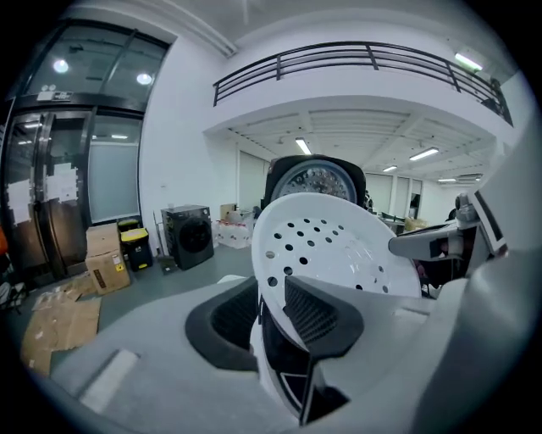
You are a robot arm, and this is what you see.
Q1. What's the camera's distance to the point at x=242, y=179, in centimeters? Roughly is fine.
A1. Around 364 cm

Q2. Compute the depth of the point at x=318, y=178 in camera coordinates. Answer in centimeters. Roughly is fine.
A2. Around 28 cm

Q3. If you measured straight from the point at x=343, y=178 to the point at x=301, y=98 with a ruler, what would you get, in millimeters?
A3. Around 1741 mm

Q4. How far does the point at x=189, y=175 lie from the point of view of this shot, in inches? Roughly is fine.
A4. Around 86 in

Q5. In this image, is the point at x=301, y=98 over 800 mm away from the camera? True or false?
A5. True

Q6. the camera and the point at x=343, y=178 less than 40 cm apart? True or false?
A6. True

